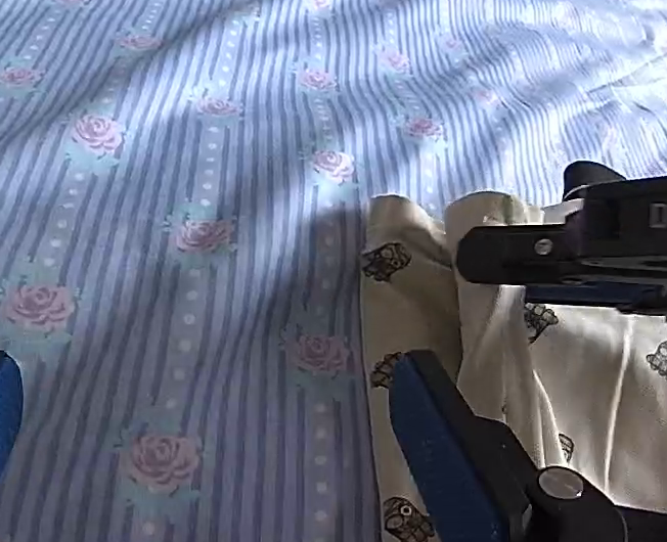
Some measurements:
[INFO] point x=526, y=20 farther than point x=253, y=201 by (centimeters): 25.0
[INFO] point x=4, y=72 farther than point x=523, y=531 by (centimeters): 17.8
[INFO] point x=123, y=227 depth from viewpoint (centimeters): 22.2
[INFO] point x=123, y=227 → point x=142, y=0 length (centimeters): 17.9
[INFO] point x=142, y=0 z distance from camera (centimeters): 32.7
